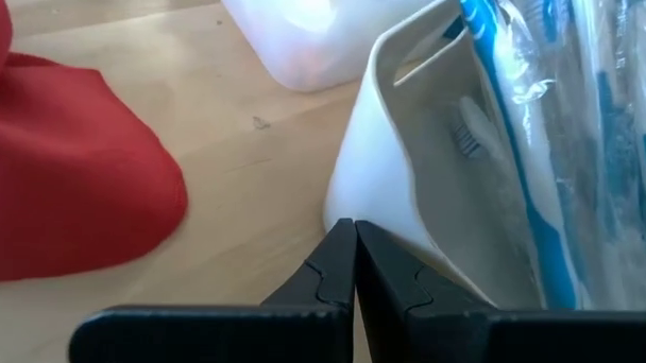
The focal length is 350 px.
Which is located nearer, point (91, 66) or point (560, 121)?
point (560, 121)

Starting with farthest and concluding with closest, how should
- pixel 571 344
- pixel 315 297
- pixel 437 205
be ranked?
pixel 437 205 > pixel 315 297 > pixel 571 344

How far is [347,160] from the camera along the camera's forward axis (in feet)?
0.40

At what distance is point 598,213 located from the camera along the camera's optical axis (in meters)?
0.12

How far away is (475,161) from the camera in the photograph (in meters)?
0.16

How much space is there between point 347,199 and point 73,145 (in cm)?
9.6

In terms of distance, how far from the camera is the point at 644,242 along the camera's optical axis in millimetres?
122

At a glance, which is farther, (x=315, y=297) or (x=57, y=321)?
(x=57, y=321)

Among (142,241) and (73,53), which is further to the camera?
(73,53)

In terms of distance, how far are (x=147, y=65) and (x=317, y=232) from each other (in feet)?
0.39

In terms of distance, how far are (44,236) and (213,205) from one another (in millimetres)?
57

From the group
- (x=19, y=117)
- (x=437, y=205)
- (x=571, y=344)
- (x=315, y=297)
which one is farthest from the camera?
(x=437, y=205)

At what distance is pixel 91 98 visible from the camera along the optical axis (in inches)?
5.60

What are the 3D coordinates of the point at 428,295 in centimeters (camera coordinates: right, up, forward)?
(1.9, -2.1, 6.2)

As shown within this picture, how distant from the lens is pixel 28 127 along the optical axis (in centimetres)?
10.9

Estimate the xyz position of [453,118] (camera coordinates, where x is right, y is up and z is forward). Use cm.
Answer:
(6.2, 3.0, 16.3)

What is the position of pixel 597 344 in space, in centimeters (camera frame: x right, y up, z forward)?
(2.9, -1.7, 3.6)

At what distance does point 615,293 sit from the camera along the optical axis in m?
0.12

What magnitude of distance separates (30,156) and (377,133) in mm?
107

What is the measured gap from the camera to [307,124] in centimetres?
17.7

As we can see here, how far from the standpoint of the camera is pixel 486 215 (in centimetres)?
16.2

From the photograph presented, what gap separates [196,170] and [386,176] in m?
0.09
